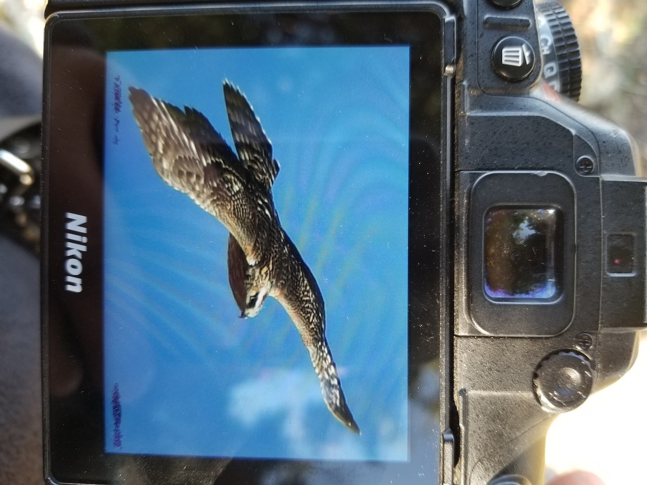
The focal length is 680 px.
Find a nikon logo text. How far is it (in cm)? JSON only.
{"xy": [74, 250], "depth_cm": 11.3}
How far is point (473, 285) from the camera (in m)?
0.105
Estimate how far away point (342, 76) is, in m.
0.108
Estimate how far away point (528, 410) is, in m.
0.107
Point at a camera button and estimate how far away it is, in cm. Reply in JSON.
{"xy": [513, 58], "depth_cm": 10.5}
